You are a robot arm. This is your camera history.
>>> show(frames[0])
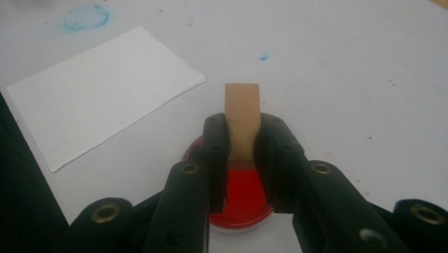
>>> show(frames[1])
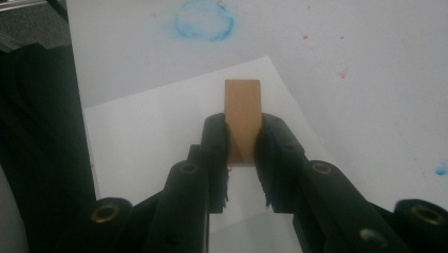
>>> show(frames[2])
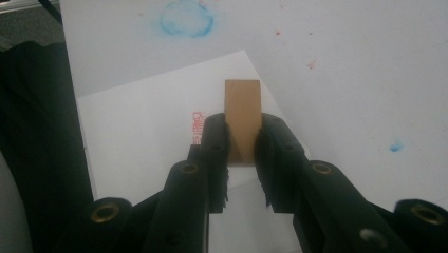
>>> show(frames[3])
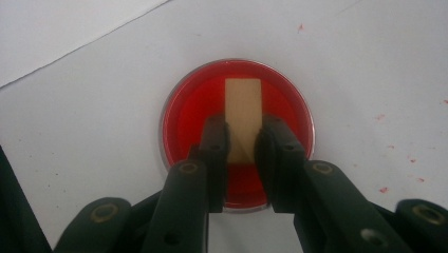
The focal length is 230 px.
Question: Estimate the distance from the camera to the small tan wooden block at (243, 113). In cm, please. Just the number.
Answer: 9

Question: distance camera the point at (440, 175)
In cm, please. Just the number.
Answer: 13

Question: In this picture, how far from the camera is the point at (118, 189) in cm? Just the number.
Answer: 12

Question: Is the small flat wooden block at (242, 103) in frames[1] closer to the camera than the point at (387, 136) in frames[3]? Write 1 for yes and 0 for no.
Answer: 1

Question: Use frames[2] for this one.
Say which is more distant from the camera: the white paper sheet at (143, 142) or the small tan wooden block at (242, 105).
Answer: white paper sheet

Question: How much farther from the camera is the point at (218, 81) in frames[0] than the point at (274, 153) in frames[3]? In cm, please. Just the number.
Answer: 15

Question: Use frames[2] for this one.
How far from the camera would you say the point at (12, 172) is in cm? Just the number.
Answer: 17

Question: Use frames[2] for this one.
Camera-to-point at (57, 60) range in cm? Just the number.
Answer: 21

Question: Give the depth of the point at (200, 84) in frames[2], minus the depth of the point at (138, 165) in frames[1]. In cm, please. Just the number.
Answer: 4

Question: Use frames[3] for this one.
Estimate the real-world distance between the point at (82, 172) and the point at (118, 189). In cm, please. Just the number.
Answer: 2

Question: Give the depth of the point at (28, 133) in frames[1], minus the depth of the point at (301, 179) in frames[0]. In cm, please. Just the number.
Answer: 10

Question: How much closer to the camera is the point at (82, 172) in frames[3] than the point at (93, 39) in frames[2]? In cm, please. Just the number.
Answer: 7

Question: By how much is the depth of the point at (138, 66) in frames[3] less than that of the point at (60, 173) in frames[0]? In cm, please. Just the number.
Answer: 4

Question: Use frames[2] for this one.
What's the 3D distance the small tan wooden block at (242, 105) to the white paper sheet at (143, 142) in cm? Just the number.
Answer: 10

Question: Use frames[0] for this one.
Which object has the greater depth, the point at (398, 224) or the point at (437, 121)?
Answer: point at (437, 121)

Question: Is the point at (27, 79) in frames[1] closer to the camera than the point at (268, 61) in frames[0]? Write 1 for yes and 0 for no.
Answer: 1

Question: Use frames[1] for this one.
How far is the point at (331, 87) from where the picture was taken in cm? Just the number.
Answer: 18

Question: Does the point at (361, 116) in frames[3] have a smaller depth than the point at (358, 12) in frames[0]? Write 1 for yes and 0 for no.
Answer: 1

